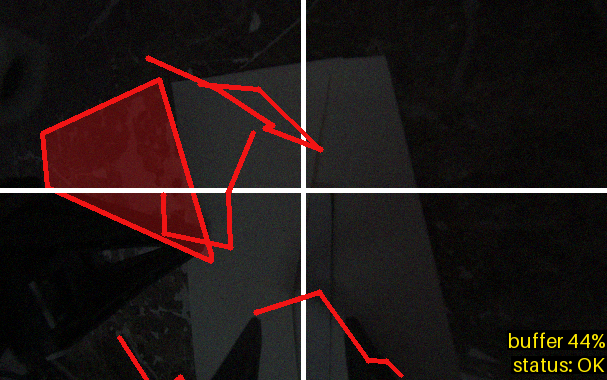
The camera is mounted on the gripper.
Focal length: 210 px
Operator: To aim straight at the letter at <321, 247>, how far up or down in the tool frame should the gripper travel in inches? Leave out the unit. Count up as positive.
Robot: 0.5
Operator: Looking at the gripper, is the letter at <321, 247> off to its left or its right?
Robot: right
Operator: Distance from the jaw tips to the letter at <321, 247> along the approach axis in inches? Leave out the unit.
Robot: 1.0
